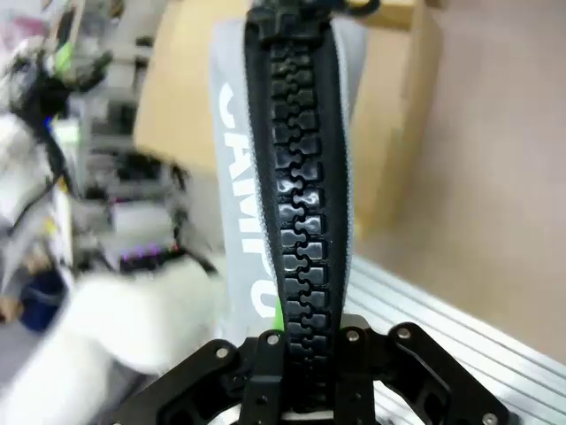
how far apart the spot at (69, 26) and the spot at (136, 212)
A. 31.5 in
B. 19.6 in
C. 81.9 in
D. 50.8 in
D
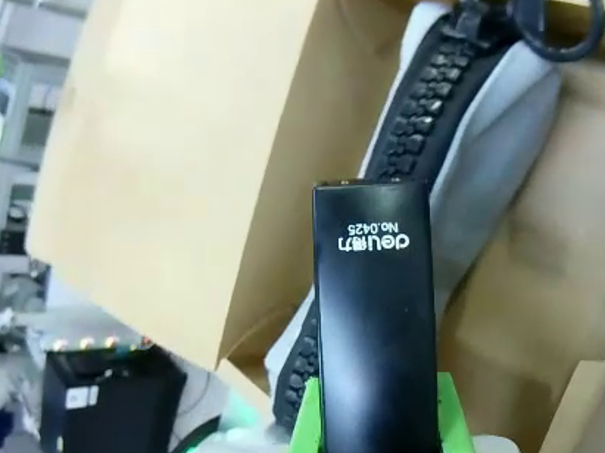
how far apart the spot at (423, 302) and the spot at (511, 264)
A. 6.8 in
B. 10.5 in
A
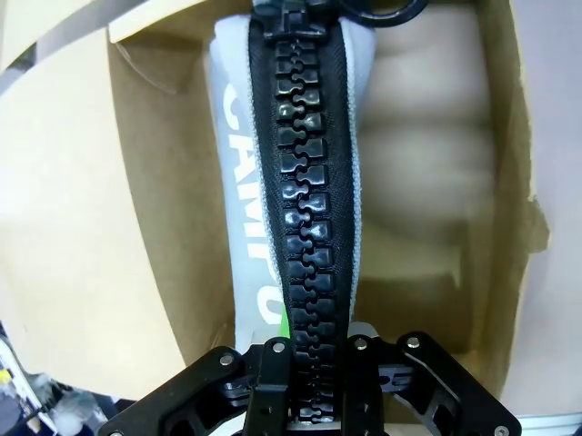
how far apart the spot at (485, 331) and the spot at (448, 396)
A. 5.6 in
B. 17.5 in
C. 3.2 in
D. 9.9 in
A
